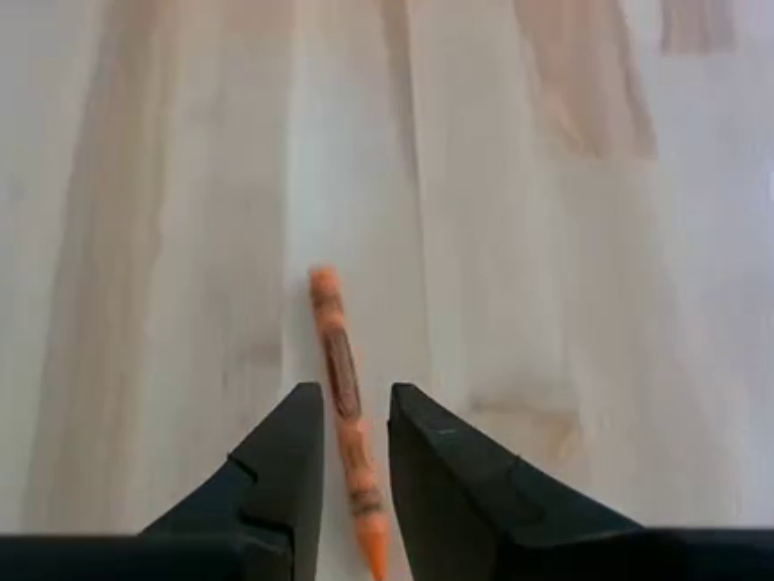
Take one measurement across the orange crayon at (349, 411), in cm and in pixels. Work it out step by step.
Real span: about 9.5 cm
Opposite edges: (320, 266), (383, 580)
Span in the image = sqrt((383 - 320)^2 + (580 - 266)^2) = 320 px
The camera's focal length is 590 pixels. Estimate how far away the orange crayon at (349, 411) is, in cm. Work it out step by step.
Depth = focal length * real span / span in the image = 590 * 9.5 / 320 = 17.5 cm
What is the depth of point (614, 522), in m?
0.061
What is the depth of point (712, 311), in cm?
18.5
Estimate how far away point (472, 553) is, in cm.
6.8
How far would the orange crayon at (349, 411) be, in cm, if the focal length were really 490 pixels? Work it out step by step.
Depth = focal length * real span / span in the image = 490 * 9.5 / 320 = 14.5 cm
